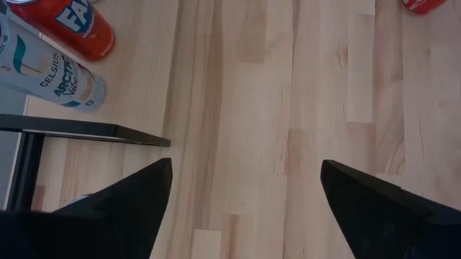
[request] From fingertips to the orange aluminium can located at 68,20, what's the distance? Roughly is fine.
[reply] From the end effector fingertips to the orange aluminium can located at 68,20 it is 11 in.
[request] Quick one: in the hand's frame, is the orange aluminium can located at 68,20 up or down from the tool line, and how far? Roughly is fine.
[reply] The up/down move of the end effector in its own frame that lines it up with the orange aluminium can located at 68,20 is 3 in up.
